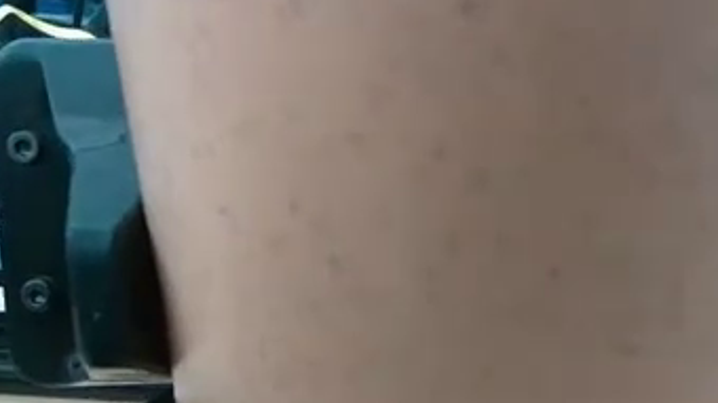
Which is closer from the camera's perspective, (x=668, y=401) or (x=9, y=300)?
(x=668, y=401)

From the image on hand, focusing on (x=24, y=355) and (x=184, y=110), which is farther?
(x=24, y=355)

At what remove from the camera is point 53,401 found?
46.4 cm

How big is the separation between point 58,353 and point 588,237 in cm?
10.1

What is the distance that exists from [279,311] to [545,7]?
30mm

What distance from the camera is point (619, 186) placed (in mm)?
46

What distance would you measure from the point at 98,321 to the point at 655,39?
49 millimetres

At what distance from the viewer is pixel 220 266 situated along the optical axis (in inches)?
2.23

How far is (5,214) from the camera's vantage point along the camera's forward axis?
0.117m

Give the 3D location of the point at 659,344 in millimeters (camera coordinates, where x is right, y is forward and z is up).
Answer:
(23, 51, -11)

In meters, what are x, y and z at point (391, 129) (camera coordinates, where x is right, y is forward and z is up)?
(0.002, 0.047, 0.005)

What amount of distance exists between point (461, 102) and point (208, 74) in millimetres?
19

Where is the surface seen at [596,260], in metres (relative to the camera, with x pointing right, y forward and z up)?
(0.017, 0.048, -0.004)

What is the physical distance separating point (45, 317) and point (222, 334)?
0.073 meters

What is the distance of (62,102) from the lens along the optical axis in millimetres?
111

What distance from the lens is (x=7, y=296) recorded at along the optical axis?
0.386ft

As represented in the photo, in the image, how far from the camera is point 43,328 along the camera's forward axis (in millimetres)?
118

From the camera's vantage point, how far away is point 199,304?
60 millimetres

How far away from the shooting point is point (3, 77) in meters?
0.115

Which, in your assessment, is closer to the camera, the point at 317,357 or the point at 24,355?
the point at 317,357
